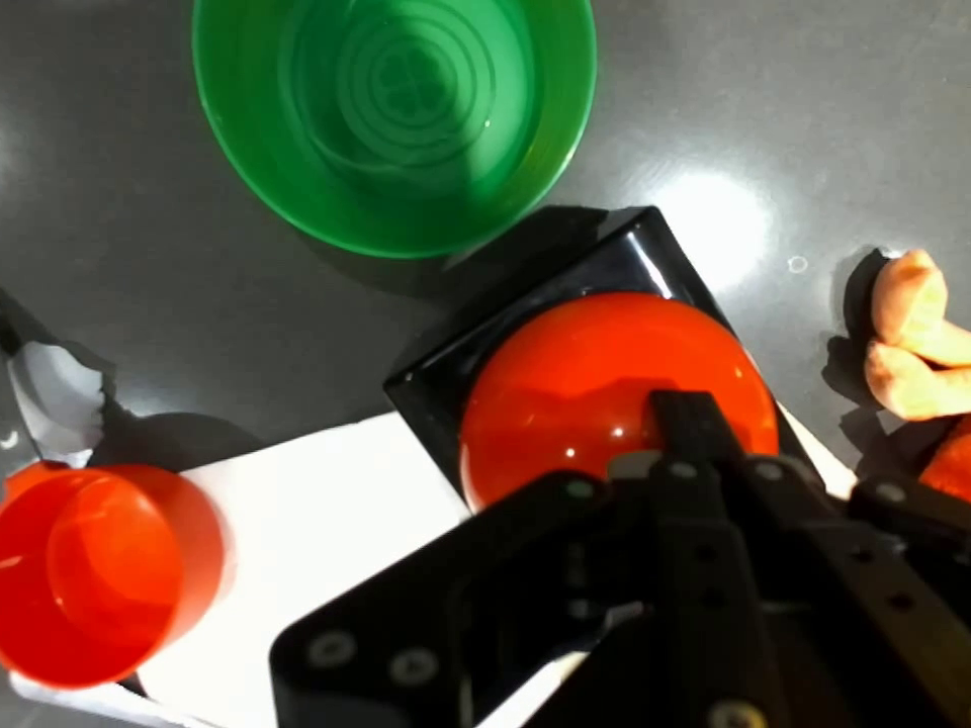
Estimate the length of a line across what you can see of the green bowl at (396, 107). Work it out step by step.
True span ~ 11.1 cm
Edge pixels: (212, 128), (583, 128)
Span in the image = 583 - 212 = 371 px
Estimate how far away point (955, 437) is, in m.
0.289
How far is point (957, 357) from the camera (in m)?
0.278
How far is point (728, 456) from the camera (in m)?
0.136
